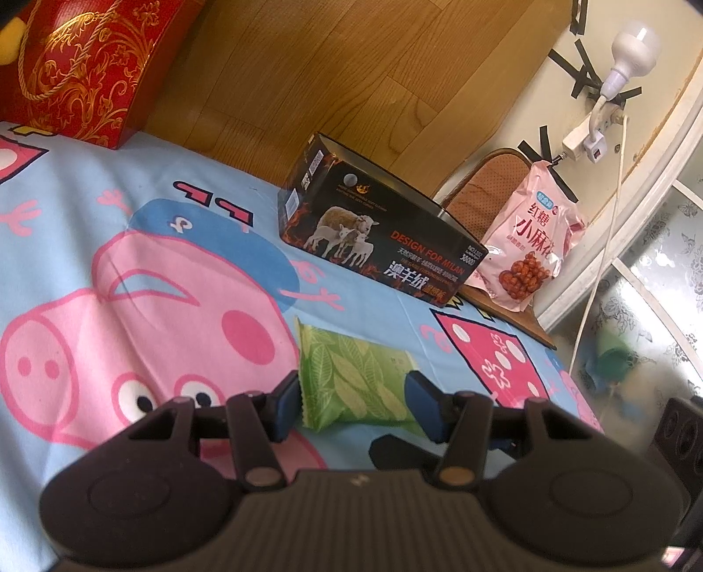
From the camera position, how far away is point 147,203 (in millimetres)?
185

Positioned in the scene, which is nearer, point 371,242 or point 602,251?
point 371,242

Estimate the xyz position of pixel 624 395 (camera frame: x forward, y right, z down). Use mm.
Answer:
(515, 574, 203)

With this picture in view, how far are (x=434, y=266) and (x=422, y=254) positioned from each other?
0.90 inches

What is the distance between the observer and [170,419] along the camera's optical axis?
7.9cm

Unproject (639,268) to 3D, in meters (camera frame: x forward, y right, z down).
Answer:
(0.534, 0.635, -0.075)

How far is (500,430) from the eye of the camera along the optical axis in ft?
0.291

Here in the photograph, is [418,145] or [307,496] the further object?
[418,145]

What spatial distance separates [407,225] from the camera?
278 millimetres

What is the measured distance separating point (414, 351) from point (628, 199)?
0.694 m

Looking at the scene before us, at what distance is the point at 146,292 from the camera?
0.139 m

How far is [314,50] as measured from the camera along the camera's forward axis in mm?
287

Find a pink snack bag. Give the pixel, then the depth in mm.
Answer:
(527, 255), 455 mm

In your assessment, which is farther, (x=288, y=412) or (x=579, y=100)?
(x=579, y=100)

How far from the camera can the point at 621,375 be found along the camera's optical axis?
0.528 meters

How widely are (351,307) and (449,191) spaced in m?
0.325

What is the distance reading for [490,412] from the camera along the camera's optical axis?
0.277 ft

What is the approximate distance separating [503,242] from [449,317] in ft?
0.616
